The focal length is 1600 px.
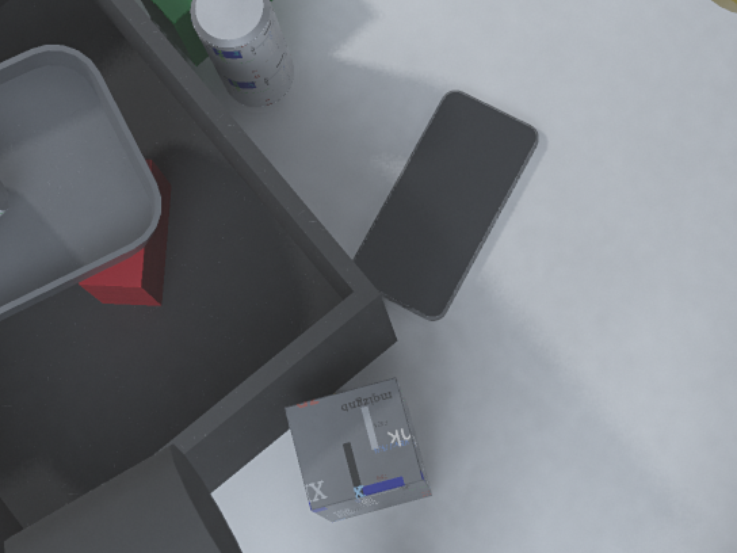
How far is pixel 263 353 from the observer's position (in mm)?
1131

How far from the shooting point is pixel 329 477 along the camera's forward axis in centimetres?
97.9

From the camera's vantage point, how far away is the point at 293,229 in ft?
3.46

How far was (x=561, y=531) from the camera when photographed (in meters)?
1.09

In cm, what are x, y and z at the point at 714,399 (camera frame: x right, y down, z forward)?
(23.8, 8.4, 110.2)

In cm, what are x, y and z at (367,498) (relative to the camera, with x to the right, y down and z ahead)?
(0.0, 13.8, 99.4)

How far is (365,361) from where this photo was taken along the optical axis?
1106 millimetres

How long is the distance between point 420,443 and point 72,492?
24.8 centimetres

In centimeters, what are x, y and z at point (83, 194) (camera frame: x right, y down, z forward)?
(-19.3, -5.5, 107.6)

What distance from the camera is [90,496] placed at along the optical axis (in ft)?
1.70

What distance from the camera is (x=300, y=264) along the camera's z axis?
3.747ft

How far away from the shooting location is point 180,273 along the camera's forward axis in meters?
1.15

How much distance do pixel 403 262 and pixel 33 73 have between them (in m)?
0.29

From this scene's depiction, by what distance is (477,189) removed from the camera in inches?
44.80
